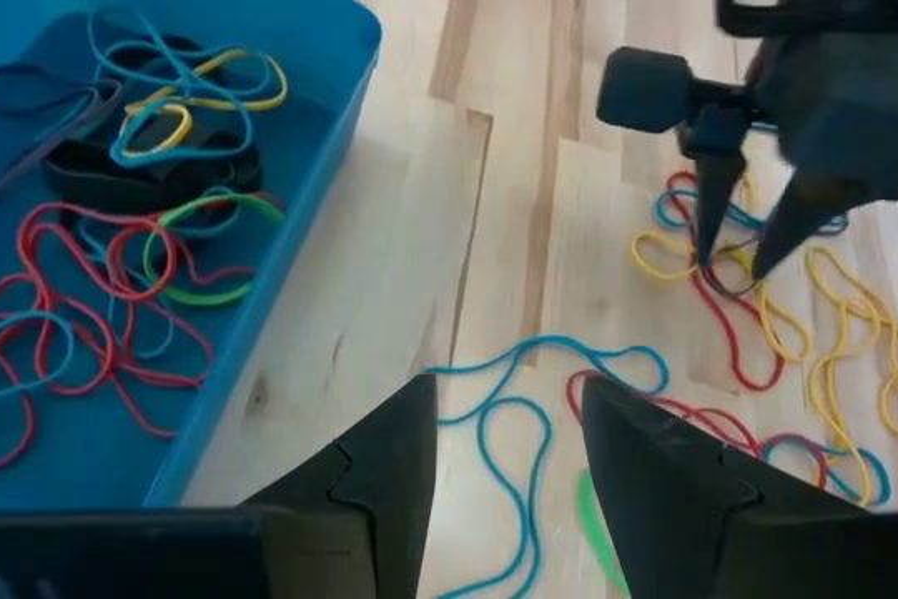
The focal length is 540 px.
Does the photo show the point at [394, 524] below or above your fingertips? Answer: below
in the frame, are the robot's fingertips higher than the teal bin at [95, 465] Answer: yes
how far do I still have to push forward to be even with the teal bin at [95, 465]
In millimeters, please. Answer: 81
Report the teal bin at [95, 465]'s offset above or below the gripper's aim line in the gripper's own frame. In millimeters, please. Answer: 77 down
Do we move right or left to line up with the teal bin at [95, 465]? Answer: left
